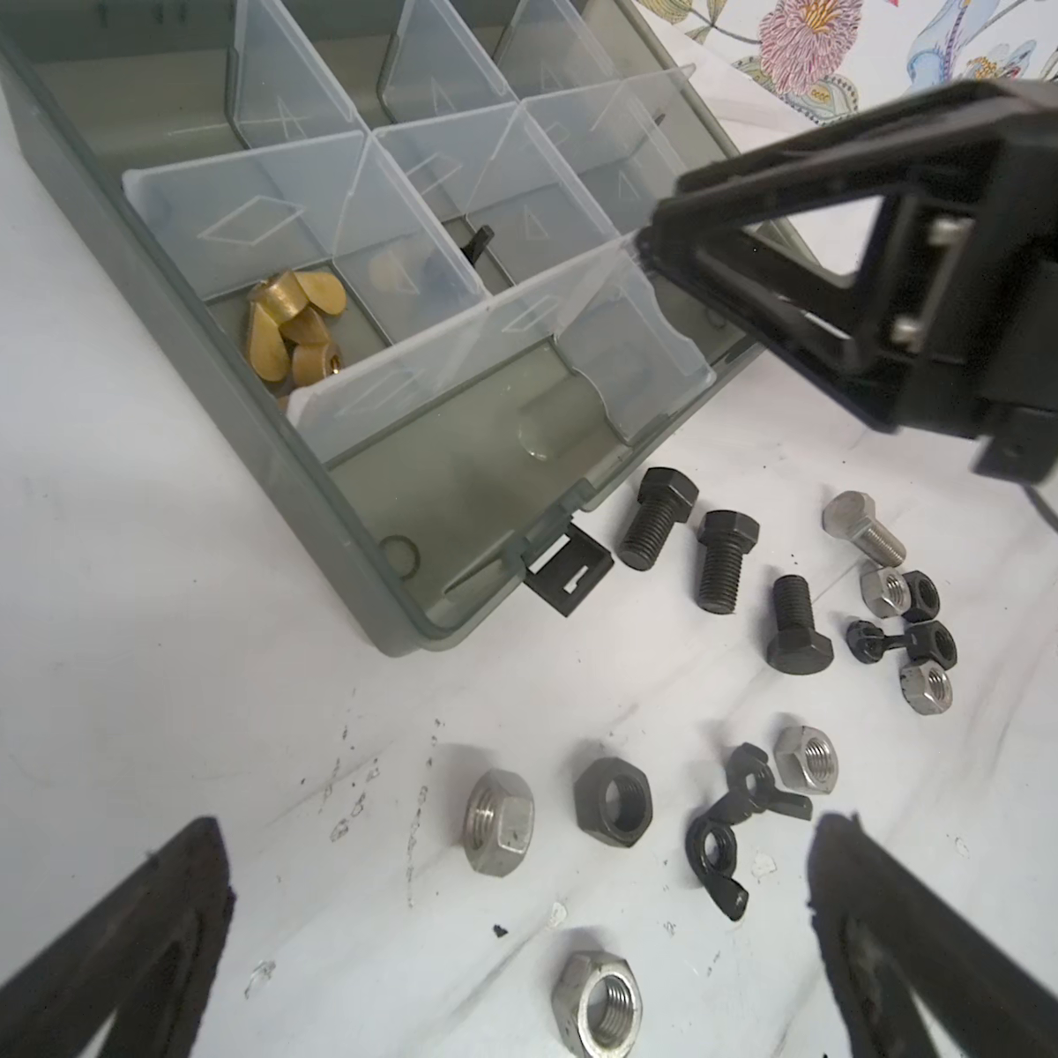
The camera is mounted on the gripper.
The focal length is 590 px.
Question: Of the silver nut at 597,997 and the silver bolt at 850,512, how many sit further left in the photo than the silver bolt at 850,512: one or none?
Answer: one

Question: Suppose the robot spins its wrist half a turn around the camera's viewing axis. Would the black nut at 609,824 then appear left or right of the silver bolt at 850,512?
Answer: right

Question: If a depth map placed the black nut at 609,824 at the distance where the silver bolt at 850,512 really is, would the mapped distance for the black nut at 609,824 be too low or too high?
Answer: too high

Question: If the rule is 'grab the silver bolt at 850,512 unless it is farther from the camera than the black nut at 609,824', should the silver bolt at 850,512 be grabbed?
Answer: no

